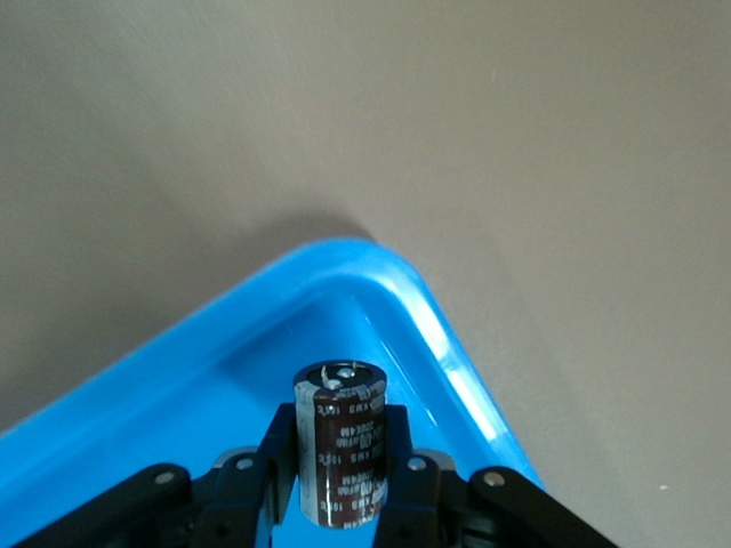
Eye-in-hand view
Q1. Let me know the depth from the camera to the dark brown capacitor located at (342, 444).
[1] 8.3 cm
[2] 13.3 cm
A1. [2] 13.3 cm

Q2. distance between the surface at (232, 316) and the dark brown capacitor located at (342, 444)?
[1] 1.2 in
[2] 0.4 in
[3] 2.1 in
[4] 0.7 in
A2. [3] 2.1 in

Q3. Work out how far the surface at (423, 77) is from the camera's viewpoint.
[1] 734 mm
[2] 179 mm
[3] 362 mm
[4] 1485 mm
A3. [2] 179 mm

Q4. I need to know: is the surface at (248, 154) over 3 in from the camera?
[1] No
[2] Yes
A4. [2] Yes

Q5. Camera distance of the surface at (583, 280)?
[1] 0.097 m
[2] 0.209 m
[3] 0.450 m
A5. [2] 0.209 m

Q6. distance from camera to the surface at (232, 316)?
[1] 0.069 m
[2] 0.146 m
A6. [2] 0.146 m

